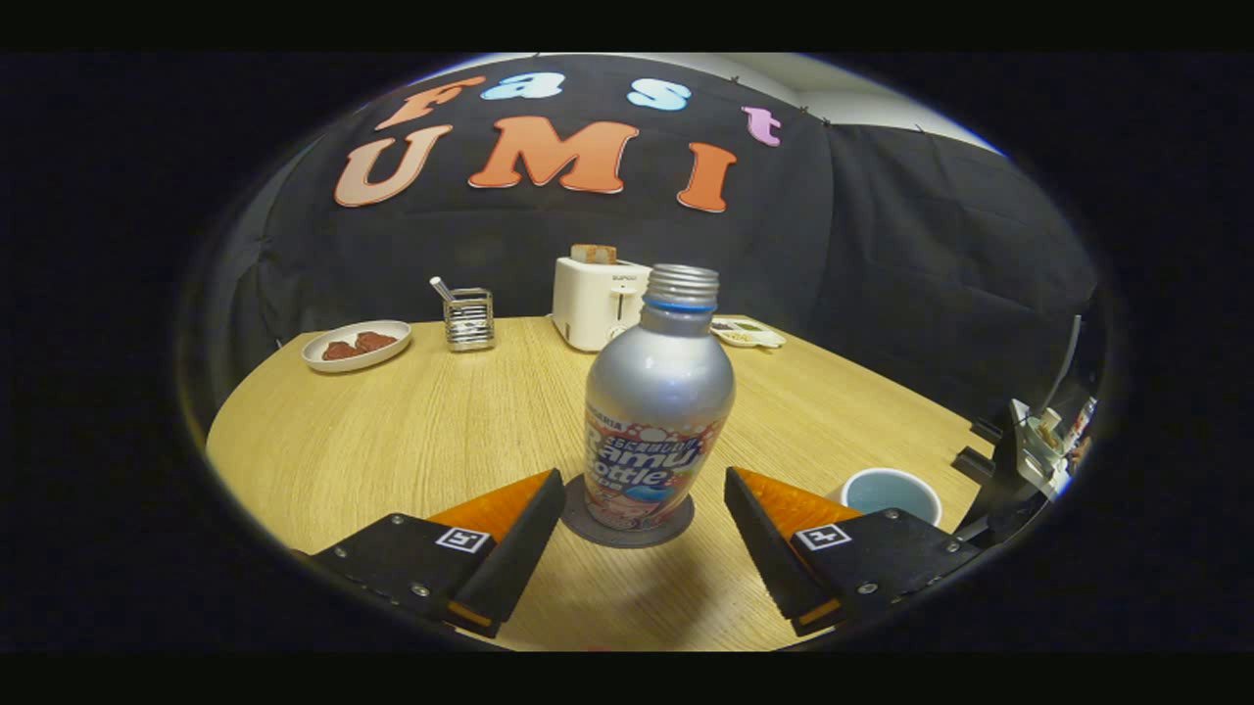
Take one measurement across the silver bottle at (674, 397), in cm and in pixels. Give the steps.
Actual size ≈ 6.0 cm
Edge pixels: (586, 395), (733, 399)
Size in pixels = √((733 − 586)² + (399 − 395)²) = 147 px
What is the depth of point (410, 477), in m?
0.19
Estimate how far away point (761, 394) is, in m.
0.37
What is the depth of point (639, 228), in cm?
58.1
